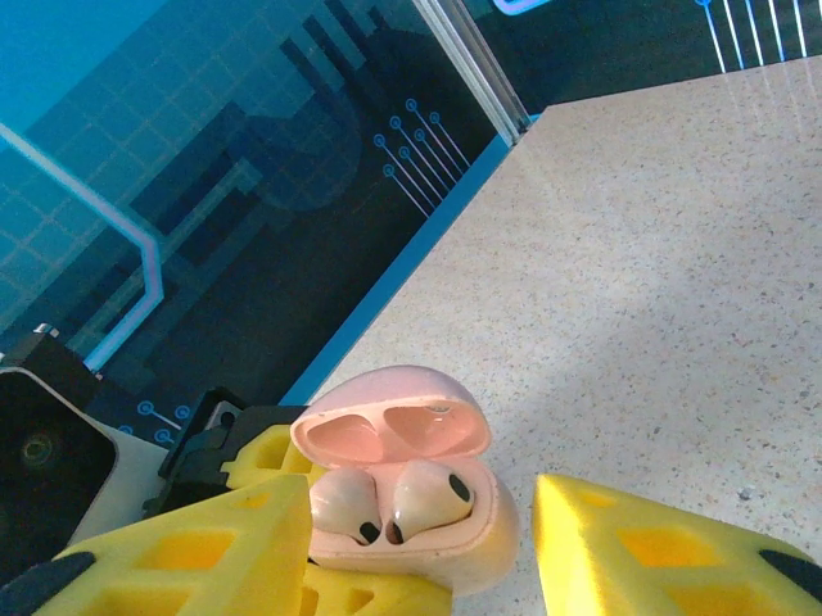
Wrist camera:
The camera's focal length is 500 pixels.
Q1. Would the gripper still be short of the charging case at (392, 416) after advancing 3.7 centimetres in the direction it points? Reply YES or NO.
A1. NO

